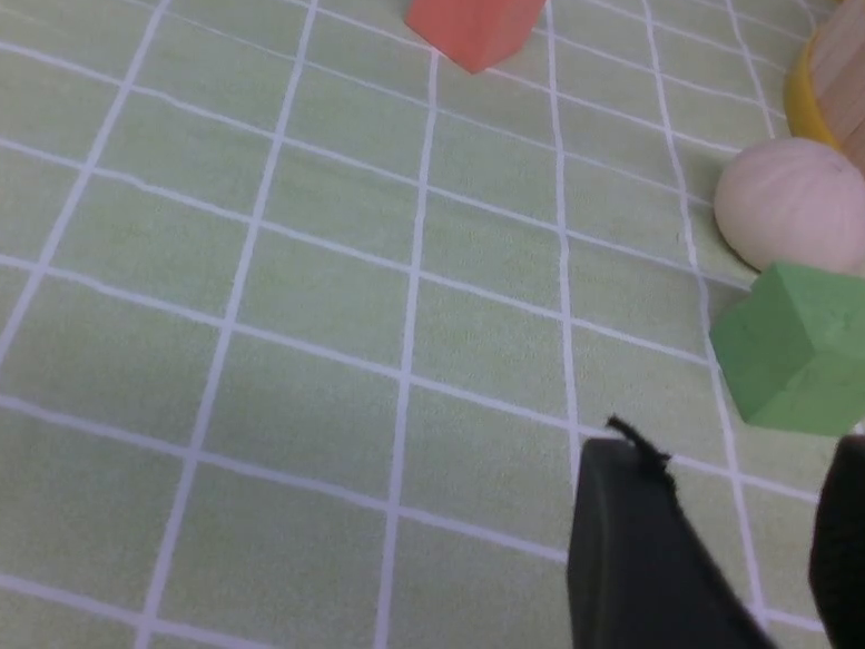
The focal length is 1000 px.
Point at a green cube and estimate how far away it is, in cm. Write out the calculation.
Position in the image: (809, 346)
Edge pixels: (752, 285), (862, 418)
Size in the image = √((862 - 752)² + (418 - 285)²) = 173 px
True size ≈ 4.8 cm
Distance = focal length · true size / size in the image = 1000 · 4.8 / 173 = 27.7 cm
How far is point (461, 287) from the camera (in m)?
0.290
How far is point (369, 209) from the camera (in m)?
0.300
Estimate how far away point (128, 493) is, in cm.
21.5
